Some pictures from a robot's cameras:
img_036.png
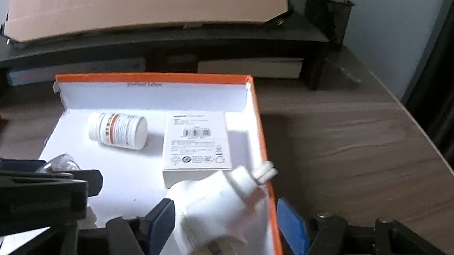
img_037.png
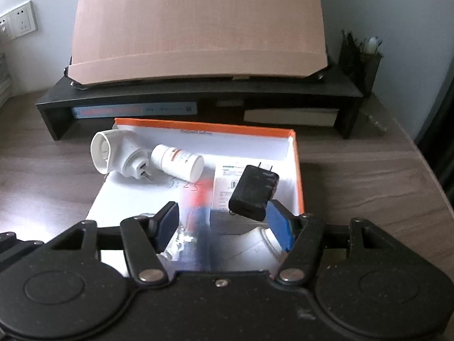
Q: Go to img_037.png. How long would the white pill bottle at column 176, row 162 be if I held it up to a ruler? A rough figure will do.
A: Looks like 6 cm.
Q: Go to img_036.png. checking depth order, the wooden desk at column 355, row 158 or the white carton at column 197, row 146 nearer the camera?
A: The white carton is closest.
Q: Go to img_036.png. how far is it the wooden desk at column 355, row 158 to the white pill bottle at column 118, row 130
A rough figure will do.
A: Around 24 cm.
